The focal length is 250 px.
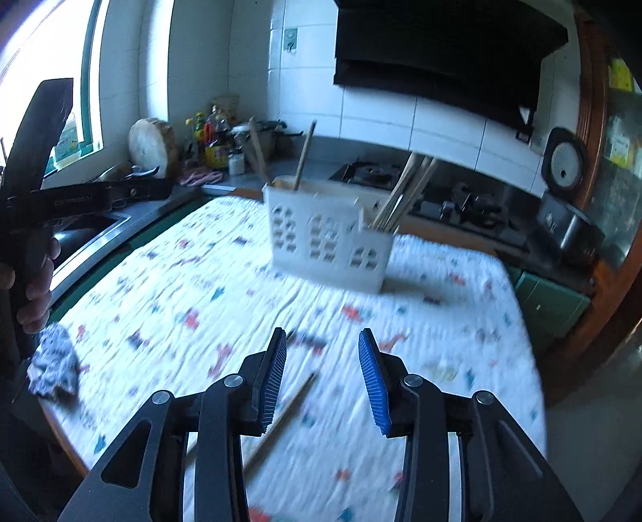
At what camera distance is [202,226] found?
0.530 m

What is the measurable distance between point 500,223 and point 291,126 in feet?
3.409

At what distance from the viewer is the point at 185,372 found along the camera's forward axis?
0.251 meters

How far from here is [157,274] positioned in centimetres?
38.4

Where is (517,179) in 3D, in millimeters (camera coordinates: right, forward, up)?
(938, 827, 445)

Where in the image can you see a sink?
(79, 229)

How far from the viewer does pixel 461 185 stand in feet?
2.702

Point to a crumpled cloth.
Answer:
[54,366]

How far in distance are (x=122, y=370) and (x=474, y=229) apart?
90.4 cm

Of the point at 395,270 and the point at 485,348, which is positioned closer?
the point at 485,348

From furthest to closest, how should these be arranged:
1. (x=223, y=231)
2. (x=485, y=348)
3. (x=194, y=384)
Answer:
1. (x=223, y=231)
2. (x=485, y=348)
3. (x=194, y=384)

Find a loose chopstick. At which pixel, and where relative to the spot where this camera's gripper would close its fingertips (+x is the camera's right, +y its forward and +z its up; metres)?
(287,409), offset (-0.034, 0.101, -0.105)

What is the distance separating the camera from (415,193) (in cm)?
23.7

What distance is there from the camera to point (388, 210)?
27.6cm

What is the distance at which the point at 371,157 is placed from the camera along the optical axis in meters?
1.034

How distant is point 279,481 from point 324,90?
1287 millimetres

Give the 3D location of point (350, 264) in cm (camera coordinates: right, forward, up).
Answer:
(4.4, 35.7, 1.3)

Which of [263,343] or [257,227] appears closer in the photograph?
[263,343]

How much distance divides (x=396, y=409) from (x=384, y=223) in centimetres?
26.3

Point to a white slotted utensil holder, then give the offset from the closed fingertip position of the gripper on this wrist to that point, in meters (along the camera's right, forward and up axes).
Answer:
[329,241], offset (0.012, 0.215, 0.081)

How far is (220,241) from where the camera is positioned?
0.478 m
